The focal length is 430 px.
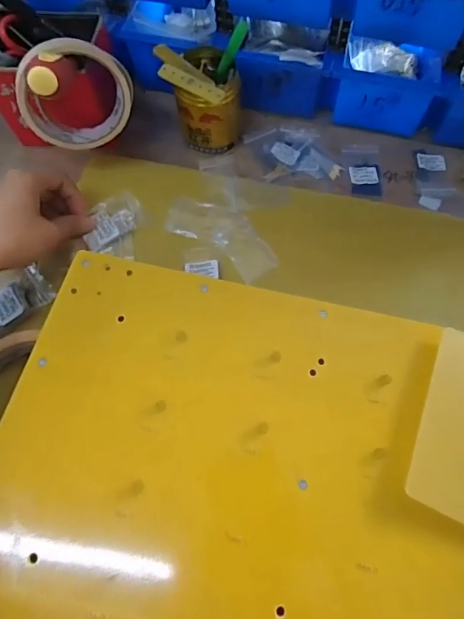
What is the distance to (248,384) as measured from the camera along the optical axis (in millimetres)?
318

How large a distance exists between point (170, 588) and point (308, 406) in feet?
0.428

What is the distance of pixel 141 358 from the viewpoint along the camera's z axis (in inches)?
12.64

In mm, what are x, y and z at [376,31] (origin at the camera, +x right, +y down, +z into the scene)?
(128, -248, 339)

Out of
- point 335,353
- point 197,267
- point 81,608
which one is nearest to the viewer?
point 81,608

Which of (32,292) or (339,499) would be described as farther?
(32,292)

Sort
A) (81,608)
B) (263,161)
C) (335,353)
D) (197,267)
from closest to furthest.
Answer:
(81,608) → (335,353) → (197,267) → (263,161)

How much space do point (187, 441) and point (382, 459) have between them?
0.130 m

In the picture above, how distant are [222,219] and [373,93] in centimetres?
20.0

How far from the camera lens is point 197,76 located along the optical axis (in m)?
0.360

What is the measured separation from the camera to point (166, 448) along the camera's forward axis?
306mm

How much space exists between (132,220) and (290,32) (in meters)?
0.258

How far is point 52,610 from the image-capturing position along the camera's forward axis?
0.282 meters

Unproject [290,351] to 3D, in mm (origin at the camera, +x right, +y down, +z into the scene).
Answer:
(44, 26, 324)

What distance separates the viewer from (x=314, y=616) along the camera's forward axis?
28.1 centimetres

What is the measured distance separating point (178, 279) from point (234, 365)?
0.080 m

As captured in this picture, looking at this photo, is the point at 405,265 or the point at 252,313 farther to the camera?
the point at 405,265

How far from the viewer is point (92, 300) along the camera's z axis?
13.25 inches

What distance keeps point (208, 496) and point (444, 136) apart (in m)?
0.407

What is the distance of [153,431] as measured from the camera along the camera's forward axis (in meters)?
0.308

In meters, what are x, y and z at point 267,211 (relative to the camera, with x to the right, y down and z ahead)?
(0.035, -0.099, 0.409)

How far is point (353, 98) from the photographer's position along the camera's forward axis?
1.342 feet

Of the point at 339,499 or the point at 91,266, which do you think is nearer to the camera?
the point at 339,499
